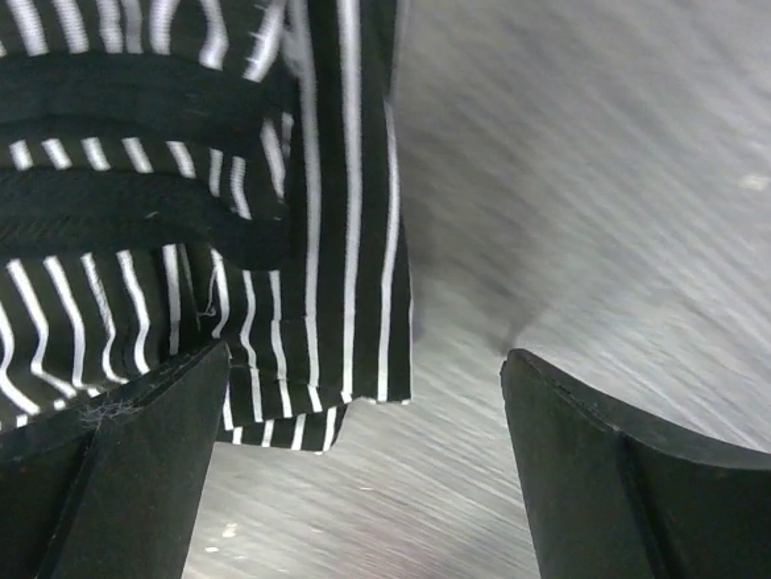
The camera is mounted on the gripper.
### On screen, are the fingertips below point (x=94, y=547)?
no

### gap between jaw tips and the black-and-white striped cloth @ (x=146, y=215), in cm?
6.8

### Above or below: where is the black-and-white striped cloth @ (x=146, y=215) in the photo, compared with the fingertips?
above

